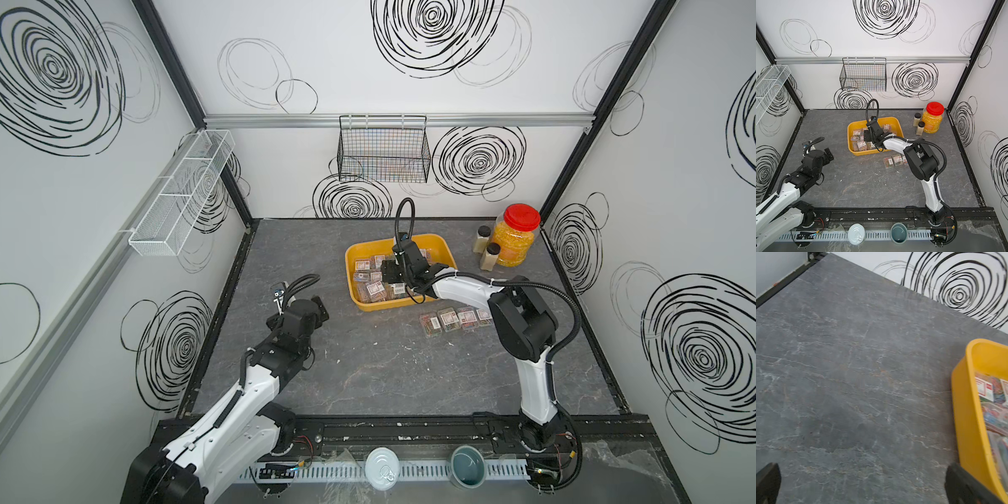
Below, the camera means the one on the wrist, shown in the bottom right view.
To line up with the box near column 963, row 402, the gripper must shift right.
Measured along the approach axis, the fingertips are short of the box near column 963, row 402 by 0.15m.
